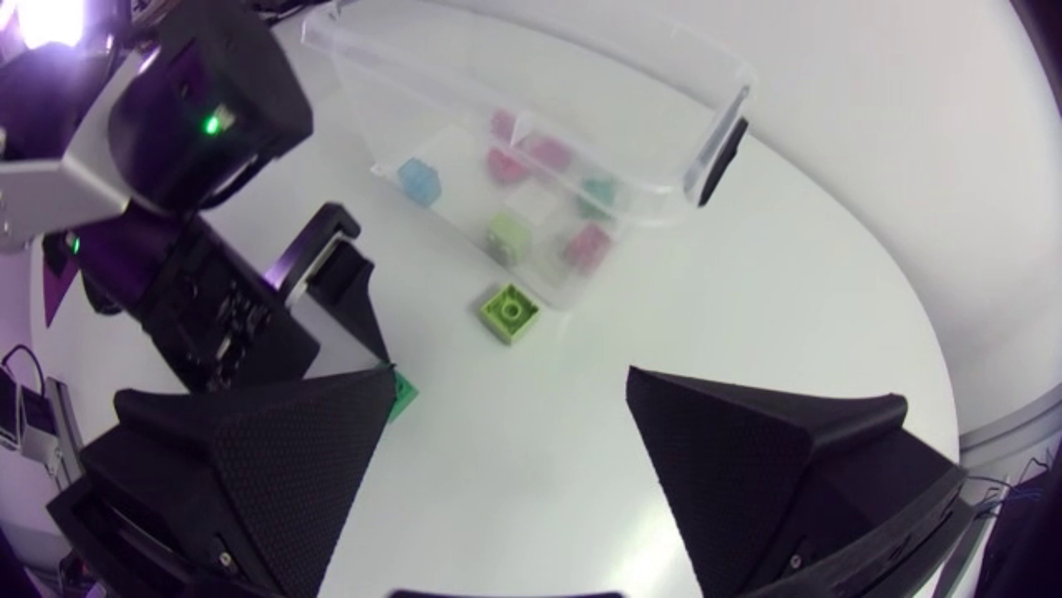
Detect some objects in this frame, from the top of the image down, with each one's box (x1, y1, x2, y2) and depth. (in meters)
- clear plastic bin: [304, 0, 755, 307]; 0.135 m
- pink block: [528, 138, 572, 173]; 0.138 m
- pink block: [488, 148, 529, 184]; 0.200 m
- light blue block: [397, 158, 441, 208]; 0.293 m
- teal green block: [579, 178, 617, 221]; 0.134 m
- lime green toy block: [488, 213, 533, 267]; 0.264 m
- pink block: [564, 223, 612, 276]; 0.204 m
- lime green toy block: [480, 284, 539, 346]; 0.278 m
- lime green toy block: [388, 370, 418, 424]; 0.239 m

